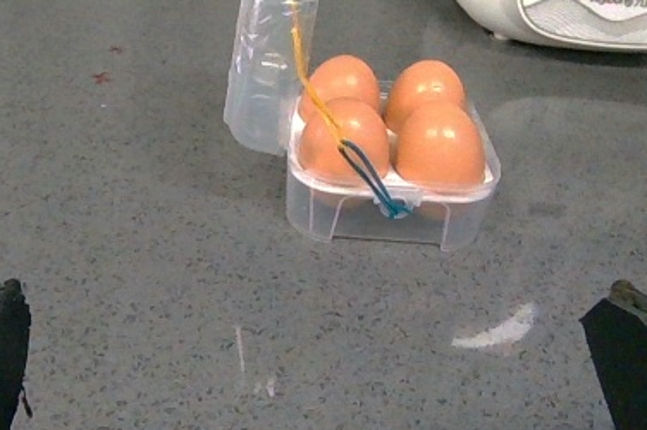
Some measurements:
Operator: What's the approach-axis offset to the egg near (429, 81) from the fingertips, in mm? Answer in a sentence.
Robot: Along where the gripper points, the separation between its tips and the egg near (429, 81) is 244 millimetres.
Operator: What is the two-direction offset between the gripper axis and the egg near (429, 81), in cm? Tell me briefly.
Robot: The gripper should go 8 centimetres right and 7 centimetres down.
